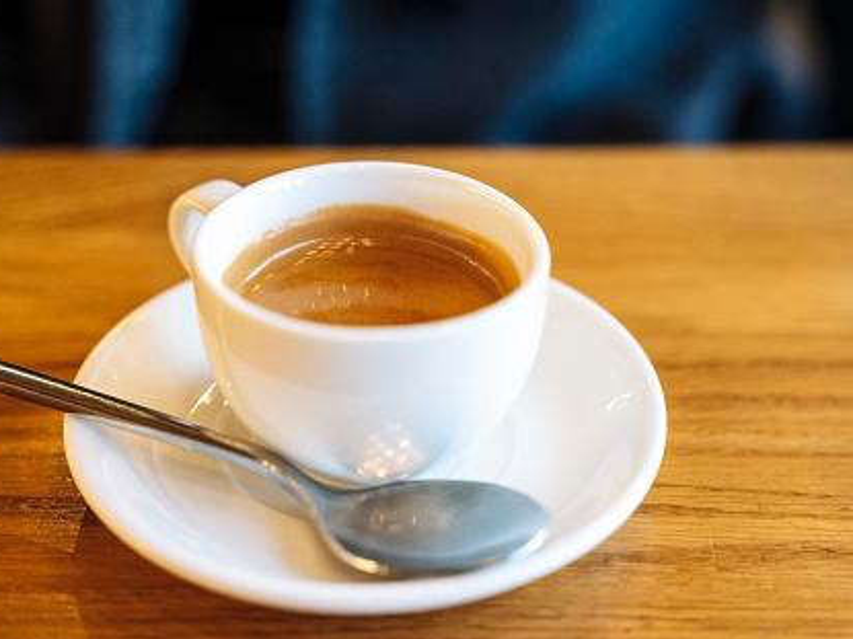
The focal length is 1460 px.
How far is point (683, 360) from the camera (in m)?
0.388
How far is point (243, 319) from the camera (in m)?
0.299
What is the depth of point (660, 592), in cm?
30.5
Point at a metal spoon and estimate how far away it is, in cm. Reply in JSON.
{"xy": [342, 514], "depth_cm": 30.6}
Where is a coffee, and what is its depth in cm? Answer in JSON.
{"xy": [371, 268], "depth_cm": 36.0}
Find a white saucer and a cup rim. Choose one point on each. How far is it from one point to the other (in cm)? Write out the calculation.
White saucer: at (278, 549), depth ≈ 30.5 cm
Cup rim: at (379, 329), depth ≈ 29.2 cm
Offset across the image ≈ 5.0 cm
Depth offset = 30.5 − 29.2 = 1.3 cm
Straight-line distance = √(offset across the image² + depth offset²) = √(5.0² + 1.3²) = 5.2 cm
